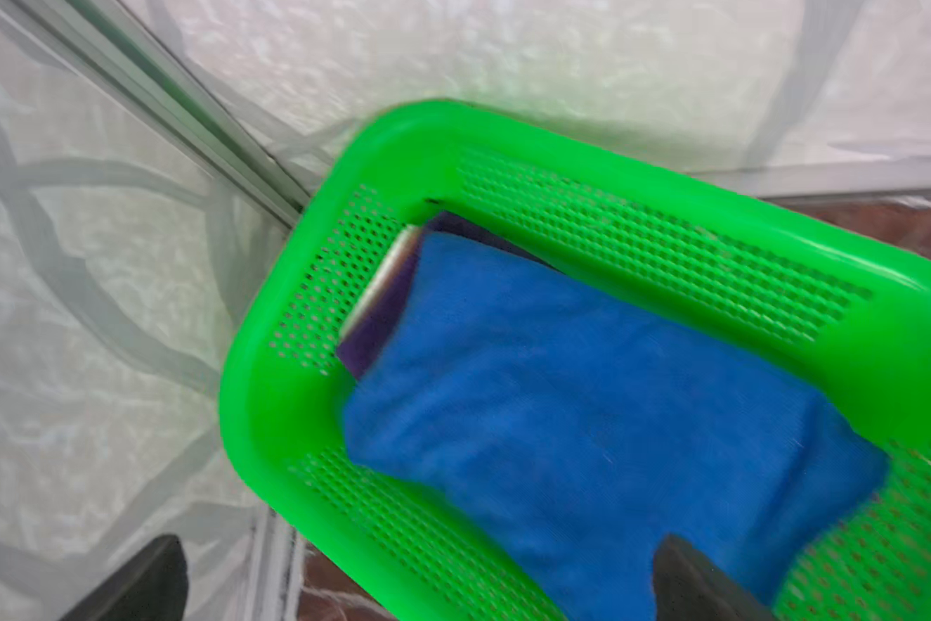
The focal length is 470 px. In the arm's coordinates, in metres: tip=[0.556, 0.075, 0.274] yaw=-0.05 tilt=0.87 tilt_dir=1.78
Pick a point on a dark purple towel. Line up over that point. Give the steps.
Dark purple towel: at (382, 319)
Spot straight below the gripper: (517, 512)
Offset right in the image: about -0.089 m
Offset up in the image: about 0.123 m
Image right, in the arm's axes = (cos(yaw), sin(yaw)) = (cos(-0.05), sin(-0.05)) = (0.999, -0.050)
Image up, in the arm's axes = (-sin(yaw), cos(yaw)) = (0.050, 0.999)
Move = offset right * image right + offset up * image up = -0.089 * (0.999, -0.050) + 0.123 * (0.050, 0.999) = (-0.083, 0.127) m
Goal = tip + move = (0.556, 0.075) + (-0.083, 0.127) = (0.473, 0.202) m
Distance to move = sqrt((-0.083)^2 + 0.127^2) = 0.152 m
Lined up to begin with (within 0.02 m)? 0.152 >= 0.02, so no
